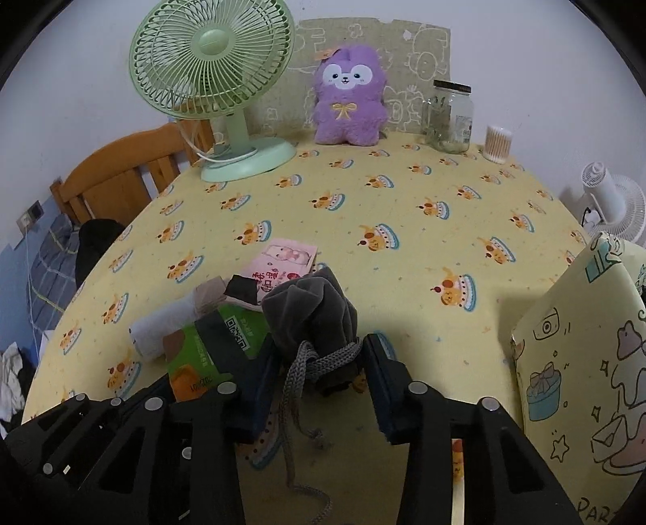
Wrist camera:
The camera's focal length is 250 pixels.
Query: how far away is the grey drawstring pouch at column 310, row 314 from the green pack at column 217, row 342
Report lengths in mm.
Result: 62mm.
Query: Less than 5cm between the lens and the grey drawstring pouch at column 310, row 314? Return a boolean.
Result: False
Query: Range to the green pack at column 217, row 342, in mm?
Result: 127mm.
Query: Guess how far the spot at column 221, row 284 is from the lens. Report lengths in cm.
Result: 16.7cm.
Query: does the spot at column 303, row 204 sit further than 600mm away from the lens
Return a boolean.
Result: False
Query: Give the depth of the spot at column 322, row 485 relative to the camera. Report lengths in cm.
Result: 9.2cm.
